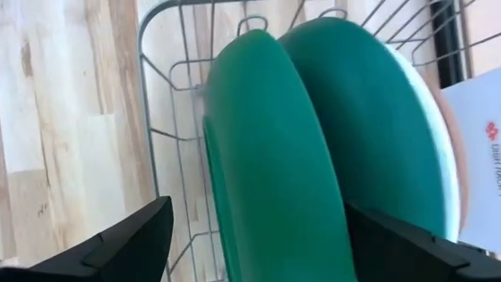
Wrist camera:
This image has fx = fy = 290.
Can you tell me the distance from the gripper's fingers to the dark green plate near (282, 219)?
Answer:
16 mm.
